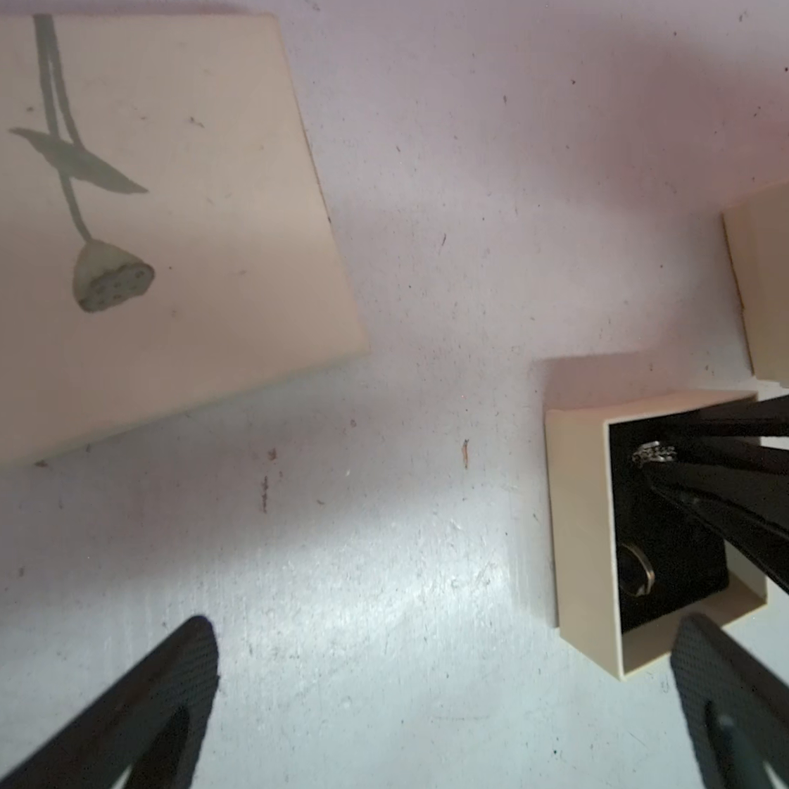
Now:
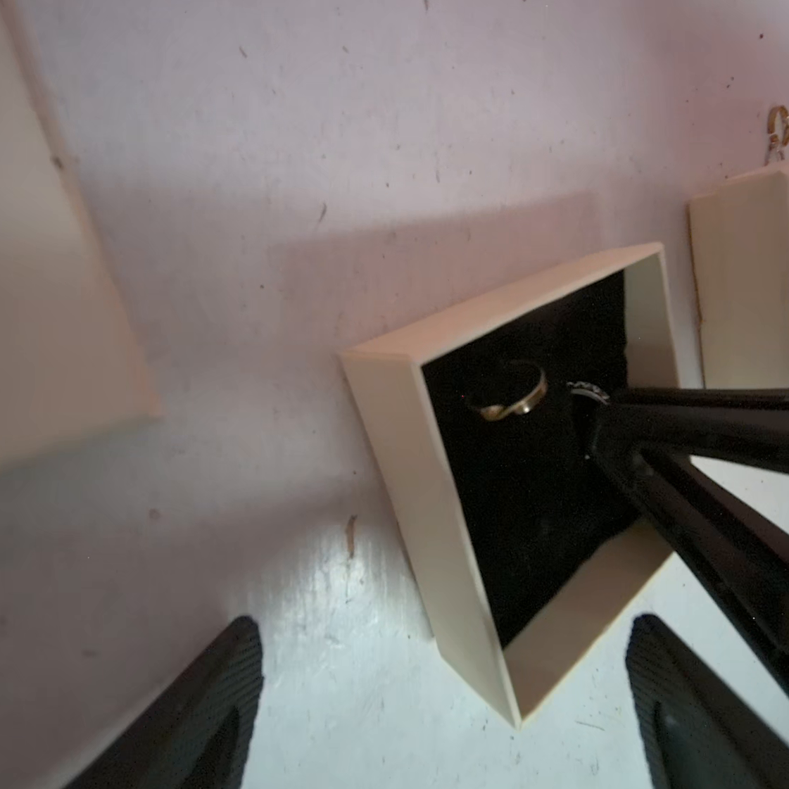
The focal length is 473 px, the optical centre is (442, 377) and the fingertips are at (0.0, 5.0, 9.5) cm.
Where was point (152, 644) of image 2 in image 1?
[350, 503]
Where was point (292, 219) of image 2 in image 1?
[426, 244]
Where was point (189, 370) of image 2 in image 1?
[371, 337]
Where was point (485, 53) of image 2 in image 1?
[546, 124]
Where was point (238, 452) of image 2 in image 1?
[397, 389]
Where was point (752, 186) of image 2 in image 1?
[770, 195]
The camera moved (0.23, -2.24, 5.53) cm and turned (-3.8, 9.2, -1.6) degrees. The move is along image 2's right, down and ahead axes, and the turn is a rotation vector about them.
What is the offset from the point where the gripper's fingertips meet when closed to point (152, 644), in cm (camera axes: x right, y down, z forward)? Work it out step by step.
In image 1: (350, 503)
Lens distortion: small
With the camera's turn undone = (350, 503) rotated by (3.8, -9.2, 1.6) degrees = (267, 471)
Parallax in y = 471 - 644 = -173 px
Pixels from centre = 471 - 377 = 94 px
Depth = (focal length * move down - pixels from centre * move ahead) / parallax = (473 * (-2.24) - 94 * 5.53) / (-173) = (-1059.52 - 519.82) / (-173) = -1579.34 / (-173) = 9.1 cm
Right of the camera ~ -5.6 cm
Down from the camera ~ 4.8 cm
Offset = (right, down, depth) - fingertips = (-5.6, 4.8, 9.1) - (0.0, 5.0, 9.5) = (-5.6, -0.2, -0.4) cm
Between the fingers? no
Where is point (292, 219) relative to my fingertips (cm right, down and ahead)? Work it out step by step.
In image 1: (426, 244)
Lens distortion: small
With the camera's turn undone = (426, 244) rotated by (3.8, -9.2, 1.6) degrees = (352, 205)
Parallax in x = 352 - 292 = 60 px
Pixels from centre = 352 - 442 = -90 px
Depth = (focal length * move right - pixels from centre * move ahead) / parallax = (473 * 0.23 - (-90) * 5.53) / 60 = (108.79 - (-497.7)) / 60 = 606.49 / 60 = 10.1 cm
Right of the camera ~ -3.2 cm
Down from the camera ~ -3.2 cm
Offset = (right, down, depth) - fingertips = (-3.2, -3.2, 10.1) - (0.0, 5.0, 9.5) = (-3.2, -8.2, 0.6) cm
Between the fingers? no
